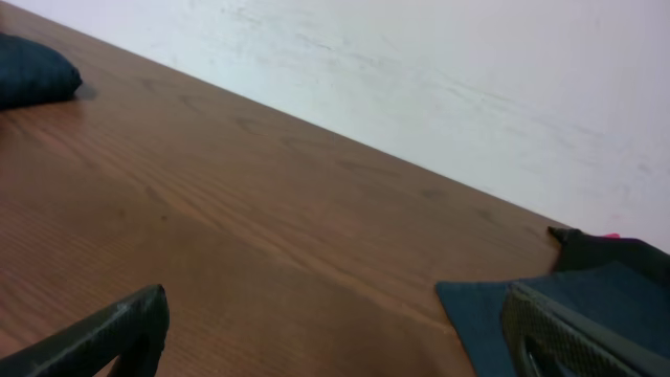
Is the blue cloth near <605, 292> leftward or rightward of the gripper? right
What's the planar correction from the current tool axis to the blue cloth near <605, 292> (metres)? 0.309 metres to the right, 0.196 metres down
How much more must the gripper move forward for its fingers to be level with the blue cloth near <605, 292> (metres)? about 0.228 metres
